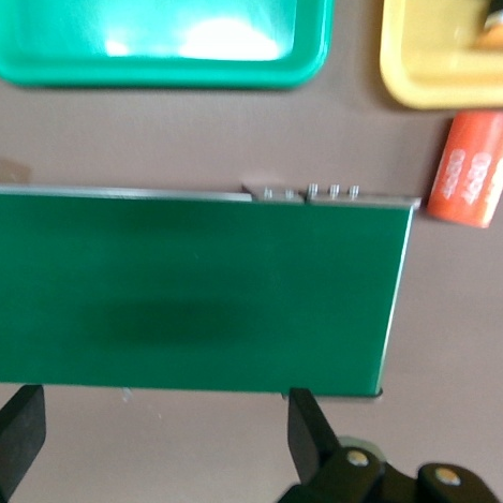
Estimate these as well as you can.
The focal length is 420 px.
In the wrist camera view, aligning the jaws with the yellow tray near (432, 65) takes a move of 8 inches to the right and 7 inches up.
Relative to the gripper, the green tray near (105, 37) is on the left.
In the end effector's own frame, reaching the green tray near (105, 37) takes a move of 2 inches to the left, 8 inches up and 7 inches forward.
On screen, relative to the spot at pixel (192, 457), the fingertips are higher.
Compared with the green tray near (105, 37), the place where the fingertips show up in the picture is lower.
